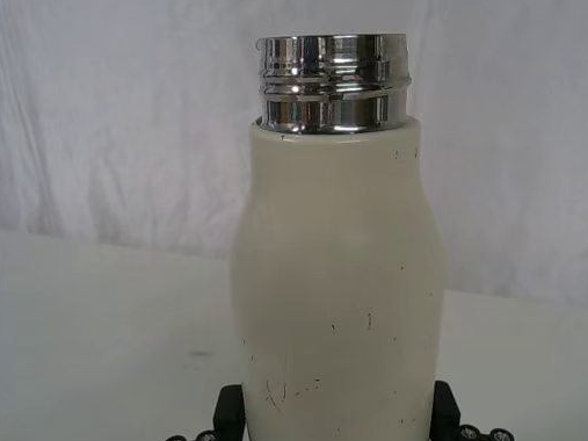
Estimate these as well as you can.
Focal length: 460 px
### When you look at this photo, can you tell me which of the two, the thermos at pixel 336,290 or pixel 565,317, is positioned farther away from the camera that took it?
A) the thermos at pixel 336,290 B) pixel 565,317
B

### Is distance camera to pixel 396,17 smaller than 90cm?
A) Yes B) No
A

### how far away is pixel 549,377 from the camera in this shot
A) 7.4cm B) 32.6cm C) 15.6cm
B

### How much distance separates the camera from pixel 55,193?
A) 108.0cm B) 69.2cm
B

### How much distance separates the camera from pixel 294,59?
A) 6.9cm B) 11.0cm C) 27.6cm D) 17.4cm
B

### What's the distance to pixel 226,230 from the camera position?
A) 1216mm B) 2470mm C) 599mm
C

